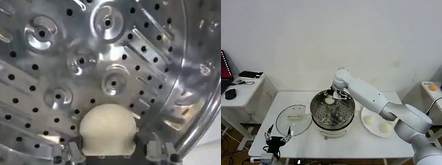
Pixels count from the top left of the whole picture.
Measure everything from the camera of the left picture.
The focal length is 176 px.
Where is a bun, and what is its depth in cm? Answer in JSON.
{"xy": [107, 129], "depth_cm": 19.5}
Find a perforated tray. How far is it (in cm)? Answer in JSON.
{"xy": [52, 77], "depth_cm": 20.0}
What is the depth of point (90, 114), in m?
0.206
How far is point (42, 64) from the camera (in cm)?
19.2
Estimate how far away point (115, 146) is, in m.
0.195
